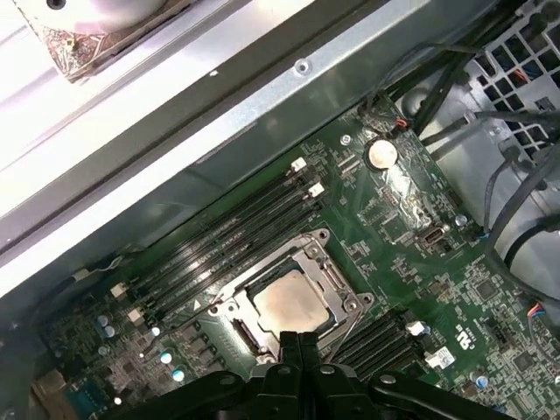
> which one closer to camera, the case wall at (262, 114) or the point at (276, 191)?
the case wall at (262, 114)
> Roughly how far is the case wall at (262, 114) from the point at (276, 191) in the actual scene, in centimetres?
approximately 14.6 centimetres
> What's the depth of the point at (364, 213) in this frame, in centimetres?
approximately 24.7 centimetres
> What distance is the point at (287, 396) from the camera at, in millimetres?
approximately 96 millimetres
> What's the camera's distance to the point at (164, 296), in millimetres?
approximately 244 millimetres
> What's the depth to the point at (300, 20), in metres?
approximately 0.098 metres
